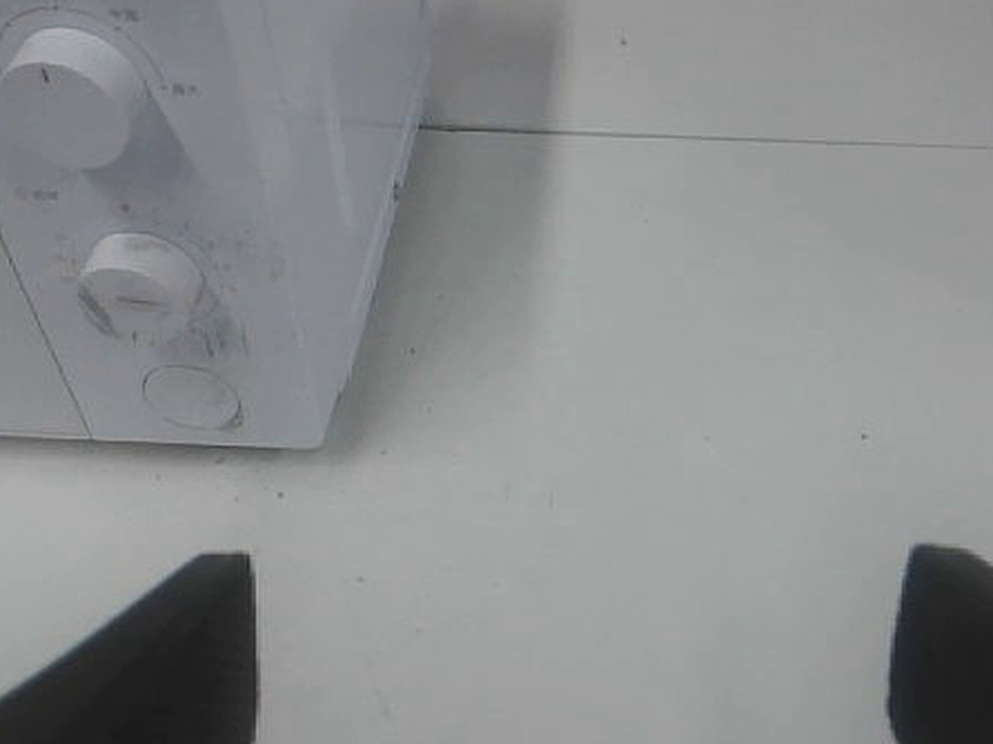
How far from the camera would you say the round button seen at (x=199, y=399) is? A rough figure will do. 42 centimeters
Distance from the jaw tips to the round knob seen at (x=70, y=87) along the approach axis? A rough figure will do. 21 centimeters
To aim at the round knob seen at (x=70, y=87), where should the TCP go, across and up or down? A rough figure will do. left by 13 centimeters, then up by 3 centimeters
How far is the microwave seen at (x=148, y=59) from where the fingertips are? A rough figure will do. 26 centimeters
Can you confirm the round button seen at (x=199, y=399) lies to the right of the end effector? nope
